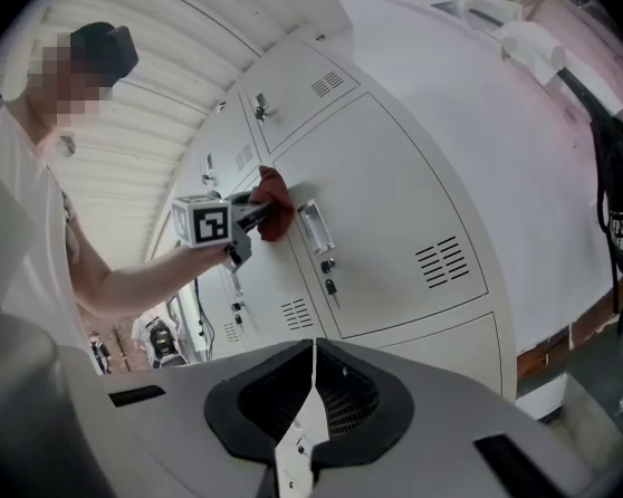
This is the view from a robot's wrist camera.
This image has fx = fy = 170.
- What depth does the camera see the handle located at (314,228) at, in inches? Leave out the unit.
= 12.4
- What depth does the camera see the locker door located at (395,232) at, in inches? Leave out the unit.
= 9.6
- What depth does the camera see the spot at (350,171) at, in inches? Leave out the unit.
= 11.1
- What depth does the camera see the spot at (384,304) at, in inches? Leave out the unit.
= 9.8
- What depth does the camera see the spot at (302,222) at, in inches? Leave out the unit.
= 13.0
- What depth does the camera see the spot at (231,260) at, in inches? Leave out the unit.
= 12.5
